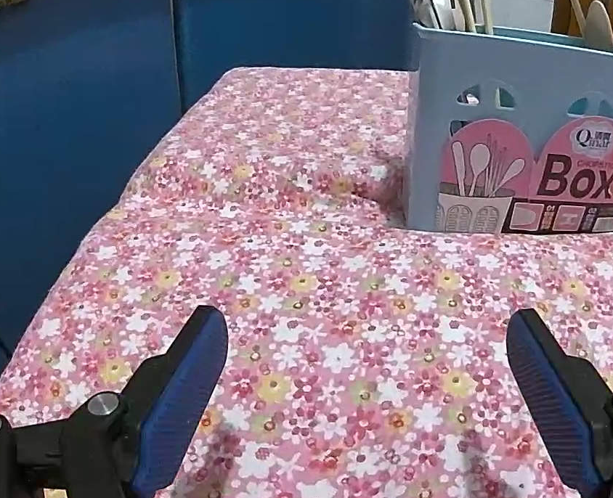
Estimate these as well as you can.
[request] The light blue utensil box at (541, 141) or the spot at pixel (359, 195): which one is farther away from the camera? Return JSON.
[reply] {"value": "spot at pixel (359, 195)"}
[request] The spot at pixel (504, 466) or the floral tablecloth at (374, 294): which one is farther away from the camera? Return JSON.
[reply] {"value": "floral tablecloth at (374, 294)"}
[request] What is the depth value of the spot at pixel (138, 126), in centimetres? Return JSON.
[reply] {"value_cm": 55.5}
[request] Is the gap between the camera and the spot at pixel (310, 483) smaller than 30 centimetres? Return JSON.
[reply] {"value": true}
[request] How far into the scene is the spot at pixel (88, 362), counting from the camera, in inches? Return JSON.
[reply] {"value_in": 6.9}
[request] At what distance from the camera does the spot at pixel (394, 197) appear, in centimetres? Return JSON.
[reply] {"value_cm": 29.1}
